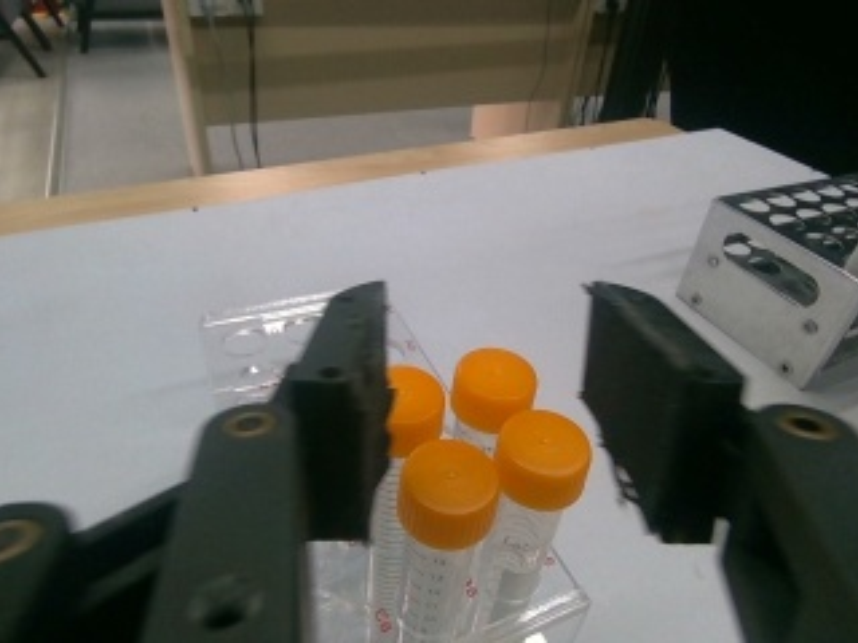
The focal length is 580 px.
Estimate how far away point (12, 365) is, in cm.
30.4
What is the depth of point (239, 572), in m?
0.052
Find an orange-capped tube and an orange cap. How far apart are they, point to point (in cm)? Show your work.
Orange-capped tube: at (494, 376), depth ≈ 14.3 cm
Orange cap: at (451, 486), depth ≈ 11.7 cm
Offset across the image ≈ 2.3 cm
Depth offset = 14.3 − 11.7 = 2.6 cm
Distance = √(offset across the image² + depth offset²) = √(2.3² + 2.6²) = 3.5 cm
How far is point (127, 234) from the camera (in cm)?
41.4
